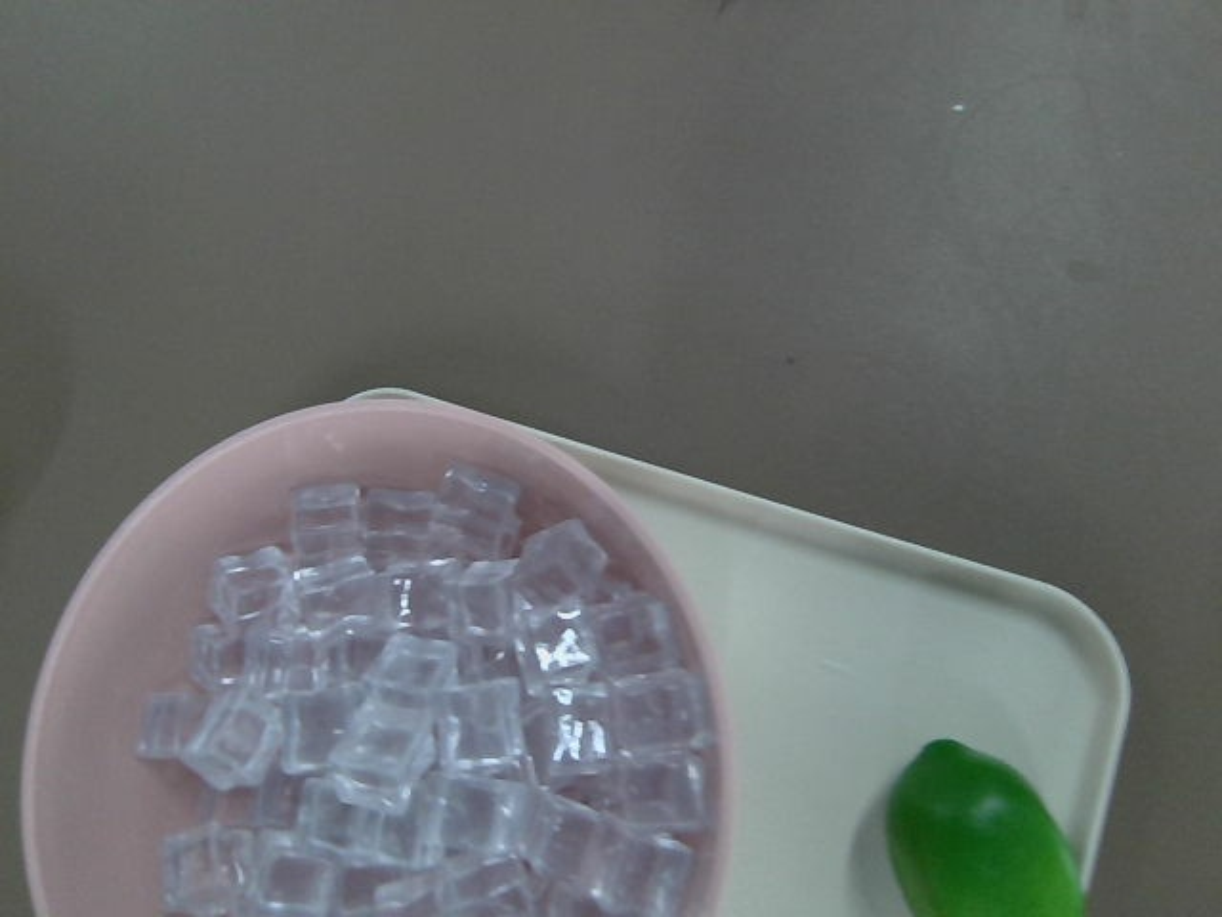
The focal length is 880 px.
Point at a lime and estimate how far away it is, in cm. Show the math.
Location: (984, 841)
Endpoints: (884, 828), (1060, 828)
Size in pixels = 1060 - 884 = 176 px
True size ≈ 5.0 cm
Distance = focal length × true size / size in pixels = 880 × 5.0 / 176 = 25.0 cm
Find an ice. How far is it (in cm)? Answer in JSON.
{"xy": [421, 707], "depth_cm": 26.9}
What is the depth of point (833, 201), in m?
0.349
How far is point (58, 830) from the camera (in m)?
0.252
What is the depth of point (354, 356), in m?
0.366
